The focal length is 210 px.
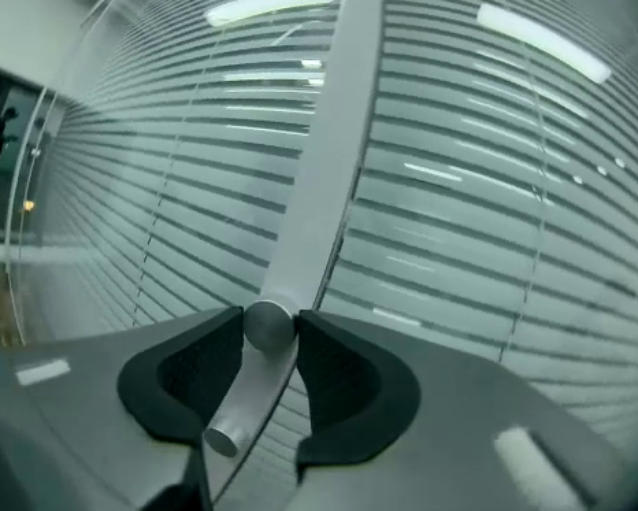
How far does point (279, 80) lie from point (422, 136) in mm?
128

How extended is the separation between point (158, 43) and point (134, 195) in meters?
0.286

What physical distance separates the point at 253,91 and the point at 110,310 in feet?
1.110

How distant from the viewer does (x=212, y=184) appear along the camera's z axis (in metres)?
0.159

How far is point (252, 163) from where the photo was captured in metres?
0.151

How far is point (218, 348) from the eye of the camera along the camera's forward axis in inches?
3.15

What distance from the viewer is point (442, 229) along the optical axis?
126mm

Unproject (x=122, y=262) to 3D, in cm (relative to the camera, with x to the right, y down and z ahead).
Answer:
(-24.3, 2.0, 19.1)

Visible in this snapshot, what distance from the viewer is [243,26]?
5.41 inches

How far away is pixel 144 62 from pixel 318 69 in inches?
13.32

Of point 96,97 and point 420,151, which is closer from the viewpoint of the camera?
point 420,151

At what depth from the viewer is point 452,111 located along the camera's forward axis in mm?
115

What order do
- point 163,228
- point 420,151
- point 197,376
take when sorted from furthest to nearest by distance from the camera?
point 163,228
point 420,151
point 197,376

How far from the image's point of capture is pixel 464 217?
0.400 ft

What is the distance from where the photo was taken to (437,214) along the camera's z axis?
125mm

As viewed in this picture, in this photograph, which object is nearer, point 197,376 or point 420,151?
point 197,376

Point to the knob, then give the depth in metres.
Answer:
(270, 326), 0.108 metres

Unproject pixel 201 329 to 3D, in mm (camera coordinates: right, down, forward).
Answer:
(-44, 31, 72)
